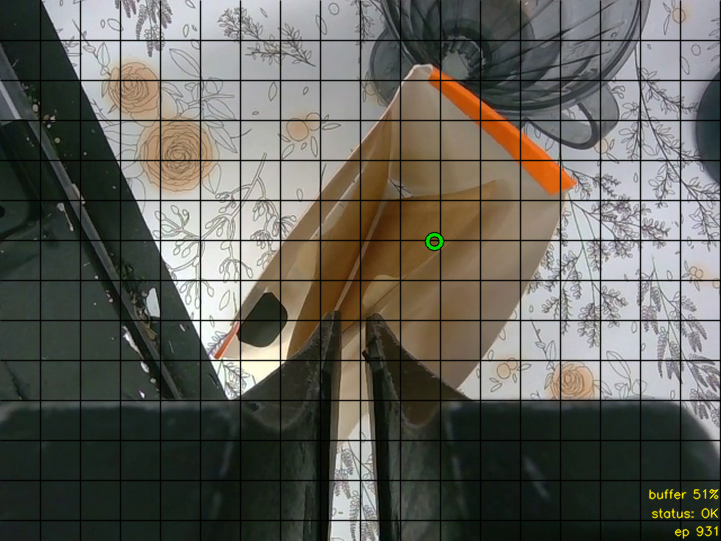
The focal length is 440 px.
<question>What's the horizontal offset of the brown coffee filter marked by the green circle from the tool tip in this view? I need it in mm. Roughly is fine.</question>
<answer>right by 27 mm</answer>
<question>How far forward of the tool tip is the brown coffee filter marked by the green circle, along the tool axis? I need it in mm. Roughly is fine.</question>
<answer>16 mm</answer>
